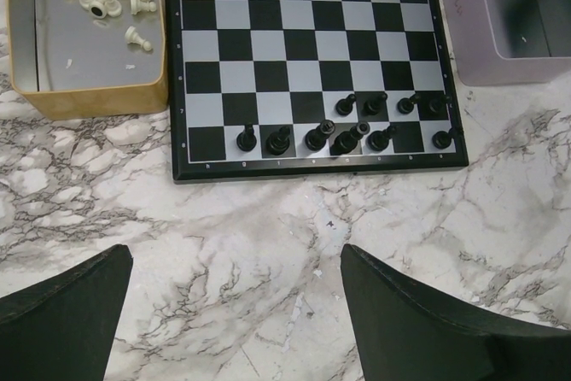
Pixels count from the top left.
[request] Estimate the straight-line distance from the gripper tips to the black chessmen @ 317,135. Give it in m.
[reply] 0.195 m away.
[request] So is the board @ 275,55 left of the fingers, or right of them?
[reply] I'd say right.
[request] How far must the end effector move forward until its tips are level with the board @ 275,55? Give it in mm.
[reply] That'd be 250 mm.
